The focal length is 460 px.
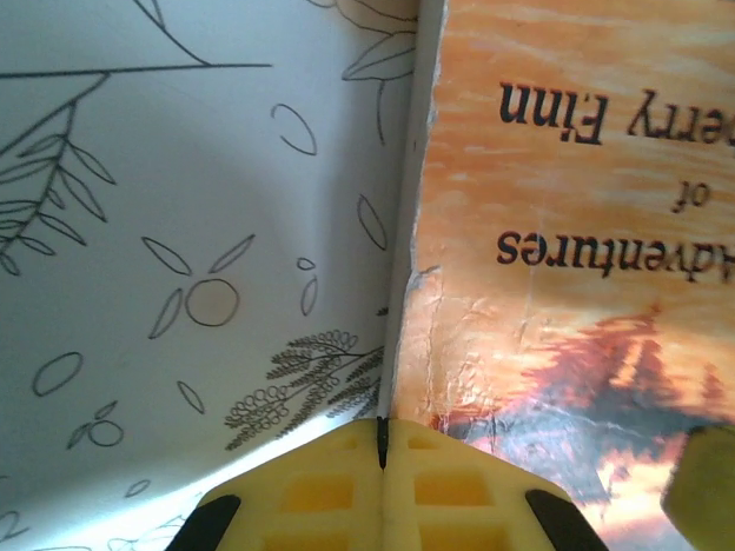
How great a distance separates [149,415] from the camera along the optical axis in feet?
0.268

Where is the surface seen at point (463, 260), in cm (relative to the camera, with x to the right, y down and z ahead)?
(2.1, -0.3, 10.2)

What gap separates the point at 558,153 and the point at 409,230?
36 mm

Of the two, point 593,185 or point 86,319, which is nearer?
point 86,319

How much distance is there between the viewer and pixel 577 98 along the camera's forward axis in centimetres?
9.3

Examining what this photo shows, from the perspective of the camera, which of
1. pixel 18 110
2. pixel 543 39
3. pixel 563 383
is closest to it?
pixel 18 110

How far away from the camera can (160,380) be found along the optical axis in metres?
0.081

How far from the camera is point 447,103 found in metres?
0.089

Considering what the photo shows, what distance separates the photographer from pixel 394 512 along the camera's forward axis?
0.061 meters

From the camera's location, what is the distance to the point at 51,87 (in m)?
0.062

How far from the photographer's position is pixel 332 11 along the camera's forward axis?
0.079 metres

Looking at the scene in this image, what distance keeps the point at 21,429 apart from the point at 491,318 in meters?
0.092

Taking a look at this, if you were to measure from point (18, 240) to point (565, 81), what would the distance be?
0.326ft

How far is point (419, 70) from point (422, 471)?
0.072 m

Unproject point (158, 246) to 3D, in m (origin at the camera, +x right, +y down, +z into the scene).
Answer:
(-0.034, -0.005, 0.075)

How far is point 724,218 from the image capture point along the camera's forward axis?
0.367ft

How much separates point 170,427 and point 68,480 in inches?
0.68

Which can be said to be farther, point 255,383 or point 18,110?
point 255,383

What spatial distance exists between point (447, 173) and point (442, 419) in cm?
6.0

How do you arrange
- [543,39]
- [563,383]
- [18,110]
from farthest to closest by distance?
[563,383] → [543,39] → [18,110]

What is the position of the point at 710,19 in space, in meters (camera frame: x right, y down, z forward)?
(0.070, -0.052, 0.092)

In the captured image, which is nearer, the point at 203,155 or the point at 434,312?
the point at 203,155

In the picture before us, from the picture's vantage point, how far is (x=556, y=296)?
10.9cm
